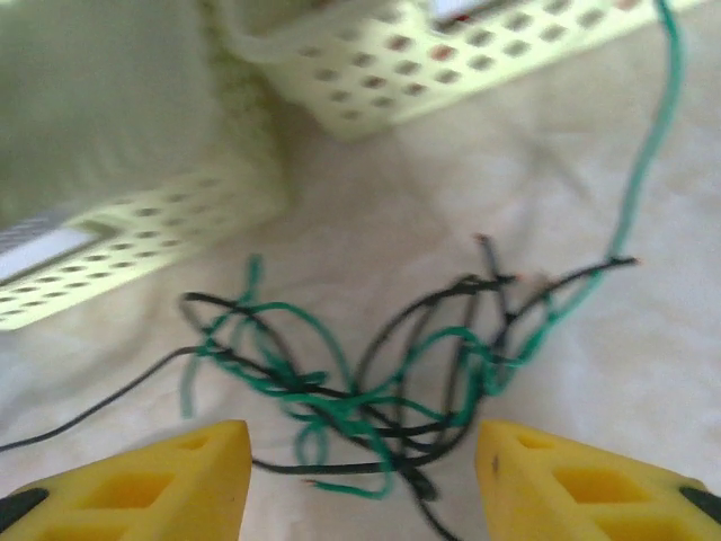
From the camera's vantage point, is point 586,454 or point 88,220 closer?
point 586,454

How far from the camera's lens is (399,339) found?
0.19 meters

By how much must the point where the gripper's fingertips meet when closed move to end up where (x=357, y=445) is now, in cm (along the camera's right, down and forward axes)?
(-0.2, 3.7, 9.4)

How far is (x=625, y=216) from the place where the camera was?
0.18m

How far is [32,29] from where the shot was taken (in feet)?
1.05

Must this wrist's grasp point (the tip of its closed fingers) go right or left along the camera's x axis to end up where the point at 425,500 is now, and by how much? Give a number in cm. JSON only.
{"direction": "right", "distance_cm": 2.4}

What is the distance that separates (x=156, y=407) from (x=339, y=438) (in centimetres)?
9.9

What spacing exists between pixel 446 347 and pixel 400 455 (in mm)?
47

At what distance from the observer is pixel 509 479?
0.08 meters

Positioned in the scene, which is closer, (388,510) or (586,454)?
(586,454)

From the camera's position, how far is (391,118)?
20.7cm

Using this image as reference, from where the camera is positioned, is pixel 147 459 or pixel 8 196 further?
pixel 8 196

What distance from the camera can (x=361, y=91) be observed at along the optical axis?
0.18 meters

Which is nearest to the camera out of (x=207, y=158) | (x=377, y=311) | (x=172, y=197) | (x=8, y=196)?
(x=207, y=158)

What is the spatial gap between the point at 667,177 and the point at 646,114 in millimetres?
29

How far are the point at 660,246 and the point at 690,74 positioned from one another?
74 millimetres

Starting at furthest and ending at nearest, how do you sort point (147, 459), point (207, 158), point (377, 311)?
point (377, 311)
point (207, 158)
point (147, 459)

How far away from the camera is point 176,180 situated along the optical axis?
6.21 inches

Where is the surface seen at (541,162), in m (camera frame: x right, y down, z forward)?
(0.078, -0.048, 0.190)

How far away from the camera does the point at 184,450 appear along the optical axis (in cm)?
7.6

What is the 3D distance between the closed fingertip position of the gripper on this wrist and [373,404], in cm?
9.5

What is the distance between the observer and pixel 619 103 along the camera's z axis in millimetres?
186

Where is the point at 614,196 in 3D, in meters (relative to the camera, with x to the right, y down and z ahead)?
(0.103, -0.032, 0.178)

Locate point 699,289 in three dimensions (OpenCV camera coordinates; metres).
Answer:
(0.125, 0.005, 0.163)

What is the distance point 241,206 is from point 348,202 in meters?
0.05

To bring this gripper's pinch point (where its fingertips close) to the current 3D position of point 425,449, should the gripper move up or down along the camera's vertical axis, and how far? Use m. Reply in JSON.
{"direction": "down", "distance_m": 0.032}

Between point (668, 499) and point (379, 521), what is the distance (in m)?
0.14
